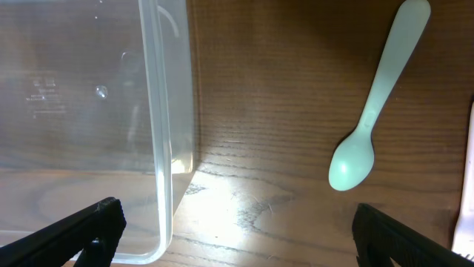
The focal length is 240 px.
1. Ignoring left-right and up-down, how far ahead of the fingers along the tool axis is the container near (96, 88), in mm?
143 millimetres
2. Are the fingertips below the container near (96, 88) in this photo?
yes
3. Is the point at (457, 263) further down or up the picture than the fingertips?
down
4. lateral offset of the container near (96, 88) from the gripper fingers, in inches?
5.0 inches left
